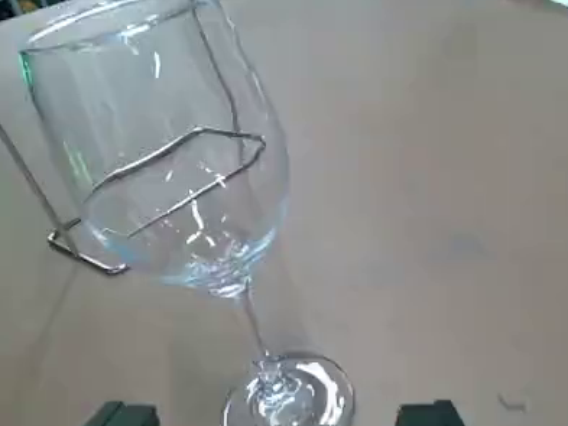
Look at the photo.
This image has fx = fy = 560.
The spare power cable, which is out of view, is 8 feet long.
[request] distance camera pixel (149, 259)
Give it in meters.
[reply] 0.192m.
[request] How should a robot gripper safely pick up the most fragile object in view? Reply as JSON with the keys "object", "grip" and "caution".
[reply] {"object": "wine glass", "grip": "close gently around the stem", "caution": "use low force and avoid knocking the bent metal wire"}
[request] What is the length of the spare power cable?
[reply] 8 feet
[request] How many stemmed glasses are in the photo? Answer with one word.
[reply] One
[request] Tell me the distance from the viewpoint to the upright goblet seen at (161, 168). Give it in meters.
[reply] 0.176m.
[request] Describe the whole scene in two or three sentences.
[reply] A clear, empty stemmed glass stands on a plain beige surface. A bent metal wire piece is beside and behind it, partly seen through the bowl. Two dark gripper tips show at the bottom edge of the photo.
